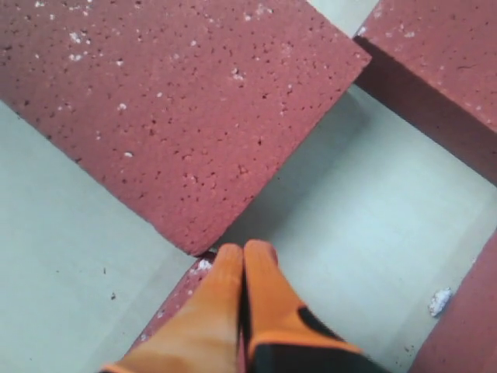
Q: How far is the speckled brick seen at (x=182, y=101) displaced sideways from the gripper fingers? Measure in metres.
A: left: 0.027 m
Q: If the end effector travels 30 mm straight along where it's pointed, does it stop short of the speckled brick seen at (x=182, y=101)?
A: yes
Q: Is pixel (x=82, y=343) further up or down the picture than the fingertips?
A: down
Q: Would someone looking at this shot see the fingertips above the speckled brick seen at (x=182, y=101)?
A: no
